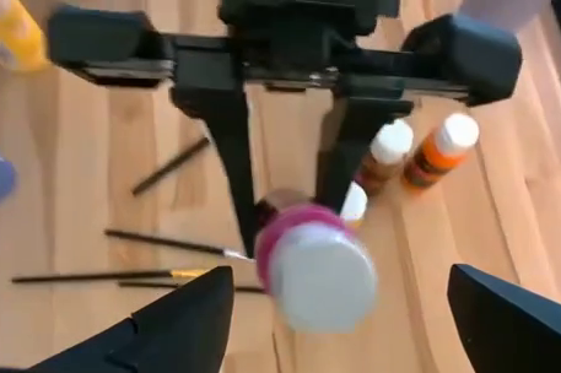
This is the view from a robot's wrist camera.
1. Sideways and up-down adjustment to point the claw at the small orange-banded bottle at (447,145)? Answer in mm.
90 mm right and 0 mm up should do it.
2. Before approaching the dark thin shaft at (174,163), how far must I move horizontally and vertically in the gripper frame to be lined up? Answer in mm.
The in-plane displacement from the gripper axis to the dark thin shaft at (174,163) amounts to 140 mm left and 28 mm down.
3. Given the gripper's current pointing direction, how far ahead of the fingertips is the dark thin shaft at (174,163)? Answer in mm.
That'd be 267 mm.
